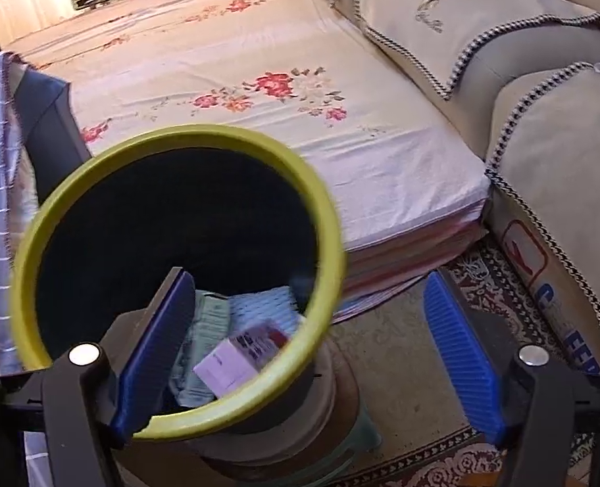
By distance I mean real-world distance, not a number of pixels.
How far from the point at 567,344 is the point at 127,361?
2.910ft

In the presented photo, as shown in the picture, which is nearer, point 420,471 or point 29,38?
point 420,471

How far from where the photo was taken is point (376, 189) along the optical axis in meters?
0.849

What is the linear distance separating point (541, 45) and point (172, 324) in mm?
912

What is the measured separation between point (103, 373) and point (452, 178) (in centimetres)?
86.6

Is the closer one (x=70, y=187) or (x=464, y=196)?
(x=70, y=187)

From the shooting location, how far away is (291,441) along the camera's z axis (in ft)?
1.339

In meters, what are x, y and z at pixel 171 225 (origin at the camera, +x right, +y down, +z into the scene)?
(-0.112, -0.014, 0.342)

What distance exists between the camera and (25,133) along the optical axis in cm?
41.6

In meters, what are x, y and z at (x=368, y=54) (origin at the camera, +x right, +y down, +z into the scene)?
(0.218, -0.596, 1.171)

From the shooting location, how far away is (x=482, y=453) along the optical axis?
2.259ft

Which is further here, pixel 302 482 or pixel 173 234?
pixel 302 482

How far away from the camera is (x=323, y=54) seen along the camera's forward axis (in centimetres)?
120.1

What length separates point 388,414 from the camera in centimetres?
77.0

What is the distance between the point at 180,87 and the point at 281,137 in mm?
450

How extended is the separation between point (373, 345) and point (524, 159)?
493 millimetres

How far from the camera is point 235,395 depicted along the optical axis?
0.612 feet

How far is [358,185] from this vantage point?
86.3 centimetres

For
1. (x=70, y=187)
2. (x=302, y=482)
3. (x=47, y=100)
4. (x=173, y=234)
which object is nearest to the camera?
(x=70, y=187)

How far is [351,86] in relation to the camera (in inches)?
42.50

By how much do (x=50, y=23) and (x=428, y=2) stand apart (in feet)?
8.111

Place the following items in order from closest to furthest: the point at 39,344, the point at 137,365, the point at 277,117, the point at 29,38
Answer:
1. the point at 137,365
2. the point at 39,344
3. the point at 277,117
4. the point at 29,38

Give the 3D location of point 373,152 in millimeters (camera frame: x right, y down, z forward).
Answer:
(171, -211, 915)
